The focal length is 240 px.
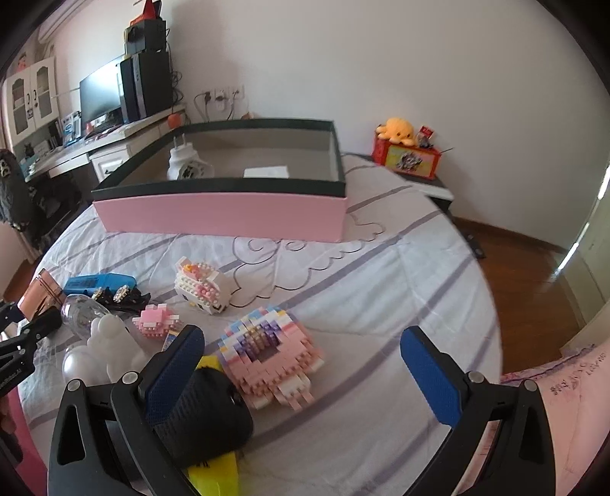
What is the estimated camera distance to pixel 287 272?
0.181 meters

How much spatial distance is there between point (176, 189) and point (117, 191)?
0.080 m

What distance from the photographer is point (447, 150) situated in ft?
3.614

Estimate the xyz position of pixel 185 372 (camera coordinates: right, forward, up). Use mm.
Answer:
(-48, 82, -47)

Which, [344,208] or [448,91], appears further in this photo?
[448,91]

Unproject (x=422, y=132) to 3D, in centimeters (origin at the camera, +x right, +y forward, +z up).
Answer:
(67.9, 103.9, 71.4)

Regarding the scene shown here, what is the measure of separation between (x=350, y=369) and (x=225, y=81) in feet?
4.568

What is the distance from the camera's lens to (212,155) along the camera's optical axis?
1.137ft

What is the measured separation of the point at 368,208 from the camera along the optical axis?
0.809ft

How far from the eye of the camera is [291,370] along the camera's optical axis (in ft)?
0.353

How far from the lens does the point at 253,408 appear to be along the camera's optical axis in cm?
10.0

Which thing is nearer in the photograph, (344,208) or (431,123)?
(344,208)

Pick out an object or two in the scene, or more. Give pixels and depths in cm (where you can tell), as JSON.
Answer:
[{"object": "small card", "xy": [265, 171]}, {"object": "black case", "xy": [206, 415], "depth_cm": 8.3}, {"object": "white block model", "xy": [201, 284], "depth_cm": 14.2}, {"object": "pink block model", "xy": [267, 354], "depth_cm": 11.8}]

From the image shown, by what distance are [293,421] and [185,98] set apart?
1524 millimetres

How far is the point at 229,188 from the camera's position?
178mm

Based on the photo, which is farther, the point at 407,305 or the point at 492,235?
the point at 492,235

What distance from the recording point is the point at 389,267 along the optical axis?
18.5 centimetres

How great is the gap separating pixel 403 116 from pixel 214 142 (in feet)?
3.711
